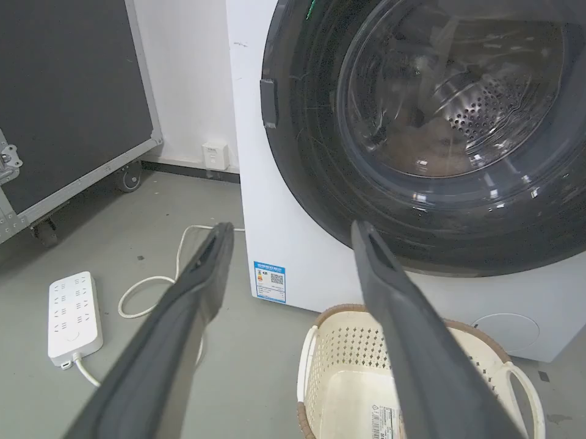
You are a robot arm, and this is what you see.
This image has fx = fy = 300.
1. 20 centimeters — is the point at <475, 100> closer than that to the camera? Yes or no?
No.
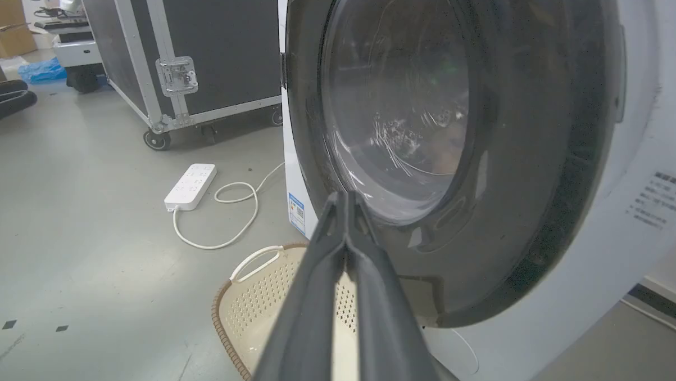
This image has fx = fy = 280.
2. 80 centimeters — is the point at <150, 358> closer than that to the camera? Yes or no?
Yes.
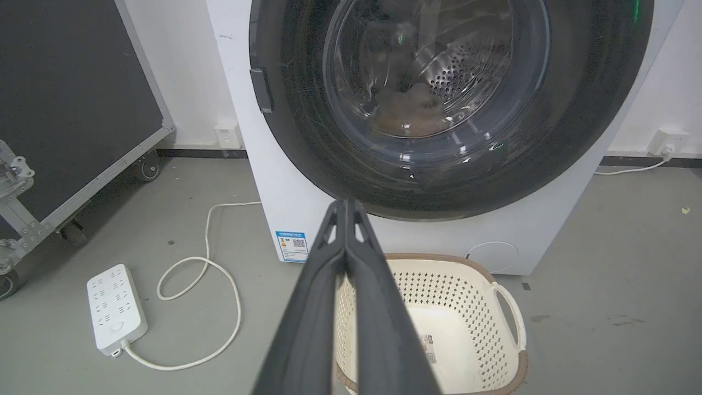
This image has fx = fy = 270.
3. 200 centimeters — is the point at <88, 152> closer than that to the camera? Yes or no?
Yes.
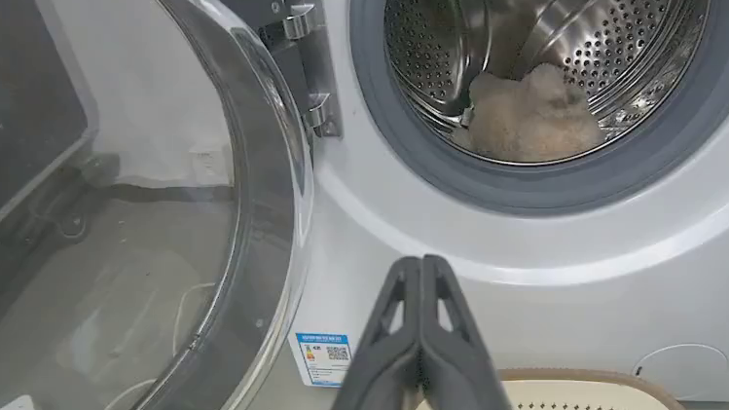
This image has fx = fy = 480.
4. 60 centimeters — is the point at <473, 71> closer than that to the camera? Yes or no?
No.
